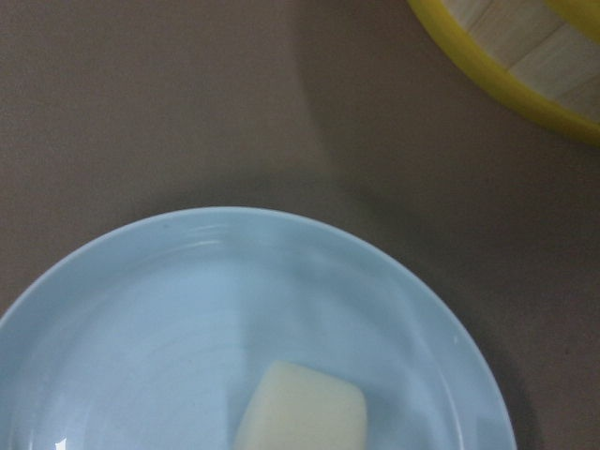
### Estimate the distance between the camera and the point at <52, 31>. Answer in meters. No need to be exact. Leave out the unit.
0.16

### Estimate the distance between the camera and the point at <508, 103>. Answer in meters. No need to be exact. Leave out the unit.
0.16

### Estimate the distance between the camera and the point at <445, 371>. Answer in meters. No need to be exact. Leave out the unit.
0.15

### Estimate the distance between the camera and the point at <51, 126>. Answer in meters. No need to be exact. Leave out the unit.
0.16

